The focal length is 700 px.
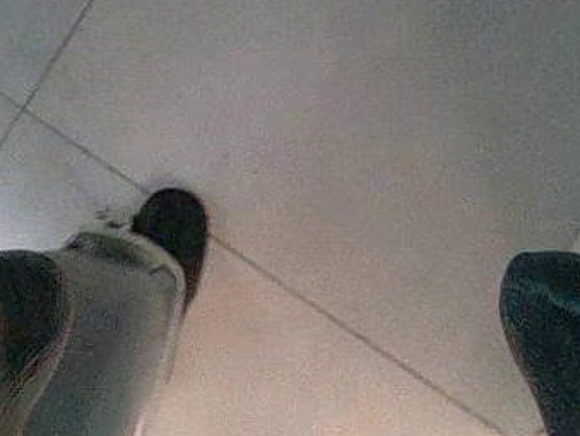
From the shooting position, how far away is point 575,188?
2.014 ft

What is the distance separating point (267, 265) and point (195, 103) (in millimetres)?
159

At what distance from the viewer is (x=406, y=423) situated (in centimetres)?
63.1

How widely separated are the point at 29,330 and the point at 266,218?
534 mm

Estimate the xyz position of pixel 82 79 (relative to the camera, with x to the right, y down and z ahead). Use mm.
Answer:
(-186, -124, 611)

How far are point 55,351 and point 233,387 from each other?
55.1 centimetres

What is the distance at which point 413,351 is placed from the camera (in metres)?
0.626

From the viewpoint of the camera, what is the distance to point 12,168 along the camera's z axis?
0.616 metres

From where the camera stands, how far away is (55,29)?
60.8 centimetres

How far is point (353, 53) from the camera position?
60.9cm

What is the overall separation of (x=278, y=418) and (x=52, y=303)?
0.567 m

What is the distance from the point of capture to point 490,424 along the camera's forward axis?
2.064ft

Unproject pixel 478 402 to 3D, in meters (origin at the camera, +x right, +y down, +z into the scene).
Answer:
(0.167, 0.165, 0.628)

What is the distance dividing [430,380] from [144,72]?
37.5 centimetres

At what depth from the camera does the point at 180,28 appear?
1.993 ft

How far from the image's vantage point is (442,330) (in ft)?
2.048

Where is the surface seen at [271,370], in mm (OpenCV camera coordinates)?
(-18, 138, 631)

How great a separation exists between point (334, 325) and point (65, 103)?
1.027 ft
